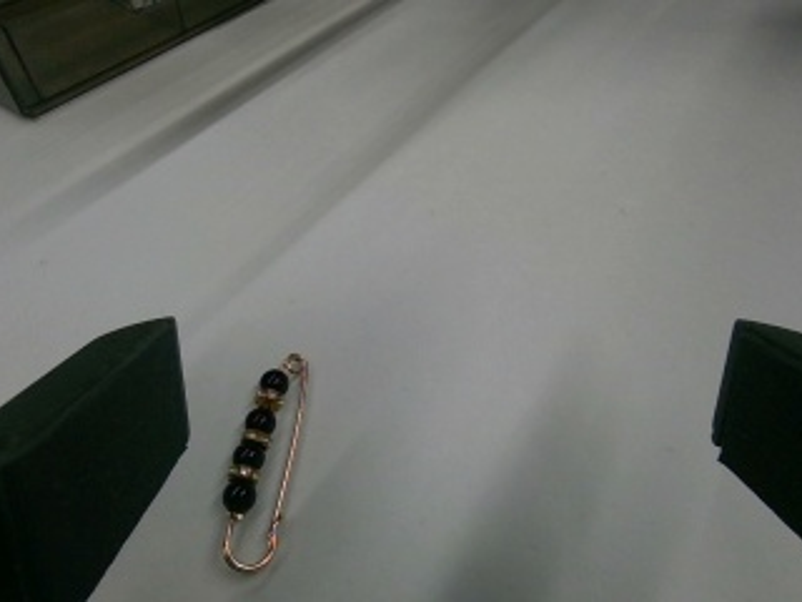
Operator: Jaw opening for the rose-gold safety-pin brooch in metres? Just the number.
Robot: 0.014
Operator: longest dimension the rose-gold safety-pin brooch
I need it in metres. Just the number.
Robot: 0.050
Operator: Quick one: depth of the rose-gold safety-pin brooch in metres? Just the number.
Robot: 0.129
